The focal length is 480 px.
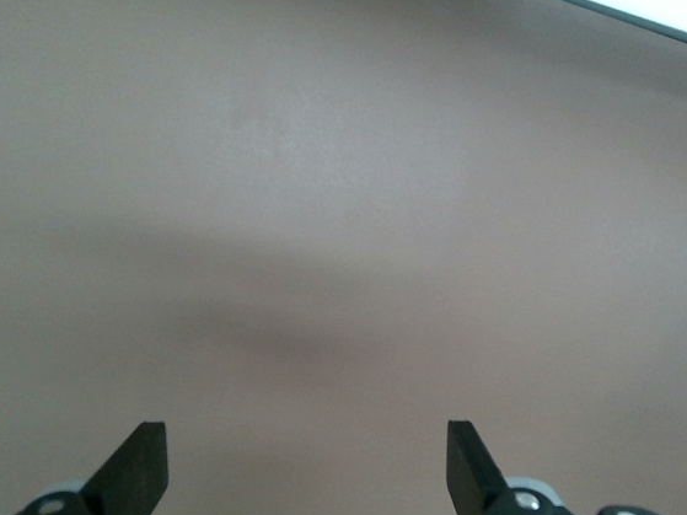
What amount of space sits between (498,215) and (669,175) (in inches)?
7.89

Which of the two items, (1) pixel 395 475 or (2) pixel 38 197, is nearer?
(2) pixel 38 197

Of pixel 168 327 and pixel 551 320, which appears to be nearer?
pixel 168 327

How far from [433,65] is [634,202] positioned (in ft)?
0.884

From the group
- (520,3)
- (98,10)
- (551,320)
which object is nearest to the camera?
(98,10)

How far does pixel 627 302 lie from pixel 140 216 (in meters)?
0.534

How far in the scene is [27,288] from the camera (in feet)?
1.508

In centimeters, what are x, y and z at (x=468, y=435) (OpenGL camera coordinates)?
(3.6, -5.1, -13.7)

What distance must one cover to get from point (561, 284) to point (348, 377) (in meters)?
0.255

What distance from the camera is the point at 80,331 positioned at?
0.472 m

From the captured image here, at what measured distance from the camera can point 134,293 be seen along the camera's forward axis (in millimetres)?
473

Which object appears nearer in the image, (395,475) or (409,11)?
(409,11)

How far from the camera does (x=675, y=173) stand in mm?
523

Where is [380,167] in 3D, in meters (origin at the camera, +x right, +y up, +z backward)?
(0.037, 0.091, -0.483)

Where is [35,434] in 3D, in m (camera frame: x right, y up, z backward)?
(-0.316, -0.181, -0.482)

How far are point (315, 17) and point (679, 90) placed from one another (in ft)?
1.296

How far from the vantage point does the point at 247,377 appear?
19.68 inches

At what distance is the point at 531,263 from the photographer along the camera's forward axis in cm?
51.9

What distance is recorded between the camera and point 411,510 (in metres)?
0.547

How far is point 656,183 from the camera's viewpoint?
52.2 cm

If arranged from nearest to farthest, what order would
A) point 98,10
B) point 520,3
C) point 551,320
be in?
point 98,10, point 520,3, point 551,320

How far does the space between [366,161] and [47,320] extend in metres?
0.355

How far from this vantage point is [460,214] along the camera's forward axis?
1.642 ft
